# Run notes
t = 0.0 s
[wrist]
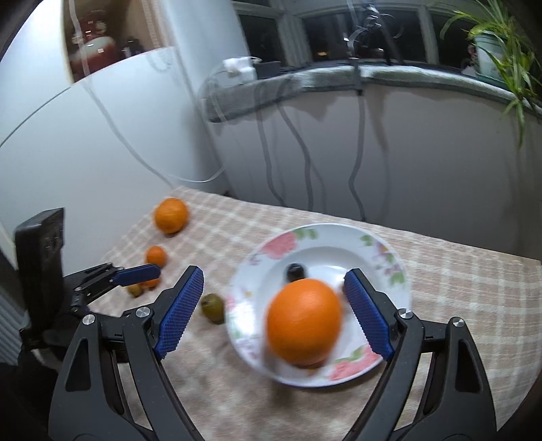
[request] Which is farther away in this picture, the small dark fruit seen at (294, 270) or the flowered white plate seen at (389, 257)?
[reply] small dark fruit
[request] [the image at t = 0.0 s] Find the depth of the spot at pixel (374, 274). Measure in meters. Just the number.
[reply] 0.191
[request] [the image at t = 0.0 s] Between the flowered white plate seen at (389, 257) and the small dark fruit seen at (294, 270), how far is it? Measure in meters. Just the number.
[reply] 0.102
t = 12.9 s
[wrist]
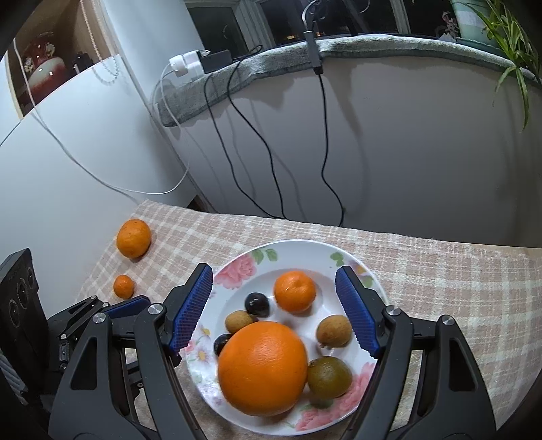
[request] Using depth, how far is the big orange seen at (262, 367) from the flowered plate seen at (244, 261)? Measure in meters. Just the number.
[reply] 0.119
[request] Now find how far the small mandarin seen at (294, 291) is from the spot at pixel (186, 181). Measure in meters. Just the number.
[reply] 0.556
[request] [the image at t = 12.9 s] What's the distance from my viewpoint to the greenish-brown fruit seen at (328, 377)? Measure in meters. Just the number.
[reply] 0.098
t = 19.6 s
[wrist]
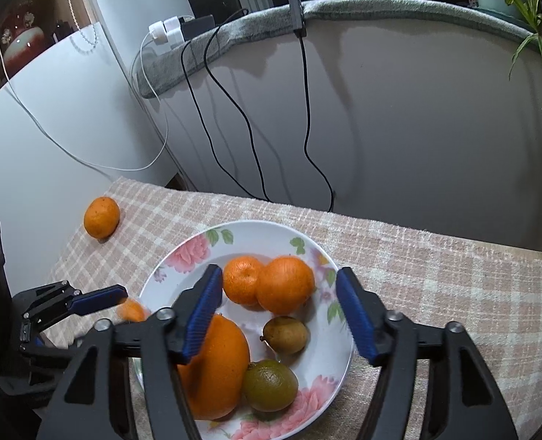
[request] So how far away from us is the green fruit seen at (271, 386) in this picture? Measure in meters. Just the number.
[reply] 0.096
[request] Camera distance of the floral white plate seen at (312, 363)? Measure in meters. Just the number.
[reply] 0.121
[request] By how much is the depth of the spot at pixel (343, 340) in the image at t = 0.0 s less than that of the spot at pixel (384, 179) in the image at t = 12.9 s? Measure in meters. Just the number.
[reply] 0.193
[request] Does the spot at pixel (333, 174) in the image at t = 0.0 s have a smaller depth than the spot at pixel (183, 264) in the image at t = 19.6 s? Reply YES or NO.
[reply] NO
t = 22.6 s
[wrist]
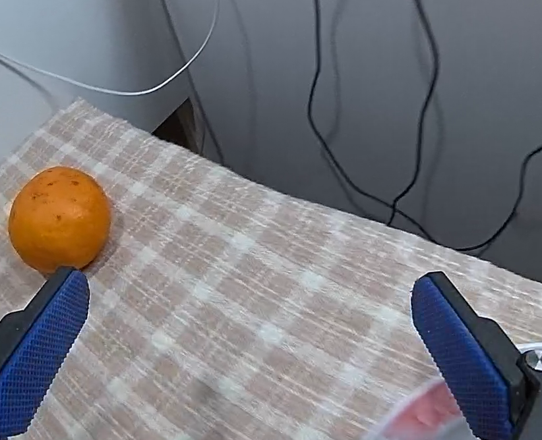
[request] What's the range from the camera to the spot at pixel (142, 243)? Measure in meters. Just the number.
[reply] 0.258
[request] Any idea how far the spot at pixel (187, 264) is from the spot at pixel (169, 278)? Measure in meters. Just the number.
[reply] 0.014
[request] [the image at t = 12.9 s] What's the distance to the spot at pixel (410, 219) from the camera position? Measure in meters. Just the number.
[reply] 0.382
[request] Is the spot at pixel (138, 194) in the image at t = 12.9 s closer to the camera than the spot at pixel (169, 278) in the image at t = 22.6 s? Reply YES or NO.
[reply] NO
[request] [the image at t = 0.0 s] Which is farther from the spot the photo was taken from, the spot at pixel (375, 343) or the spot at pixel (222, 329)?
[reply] spot at pixel (222, 329)
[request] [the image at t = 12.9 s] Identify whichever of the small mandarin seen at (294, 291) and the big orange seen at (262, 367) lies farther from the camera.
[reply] small mandarin
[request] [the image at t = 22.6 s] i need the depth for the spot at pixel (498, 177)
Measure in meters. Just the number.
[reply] 0.371
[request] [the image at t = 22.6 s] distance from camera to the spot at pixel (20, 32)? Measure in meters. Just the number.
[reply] 0.304
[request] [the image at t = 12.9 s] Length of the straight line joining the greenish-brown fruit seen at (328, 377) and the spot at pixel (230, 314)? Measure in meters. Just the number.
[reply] 0.106
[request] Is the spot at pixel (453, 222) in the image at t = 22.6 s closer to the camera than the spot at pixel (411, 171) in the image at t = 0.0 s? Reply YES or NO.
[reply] NO
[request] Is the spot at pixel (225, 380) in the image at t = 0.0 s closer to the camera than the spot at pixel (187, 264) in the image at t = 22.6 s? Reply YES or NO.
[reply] YES
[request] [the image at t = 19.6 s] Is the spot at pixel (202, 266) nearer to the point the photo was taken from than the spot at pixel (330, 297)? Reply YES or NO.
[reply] NO
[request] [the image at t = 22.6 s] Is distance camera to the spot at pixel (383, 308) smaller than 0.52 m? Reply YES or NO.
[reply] YES
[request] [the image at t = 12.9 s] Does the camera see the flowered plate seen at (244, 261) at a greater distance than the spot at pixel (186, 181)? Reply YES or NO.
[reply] NO
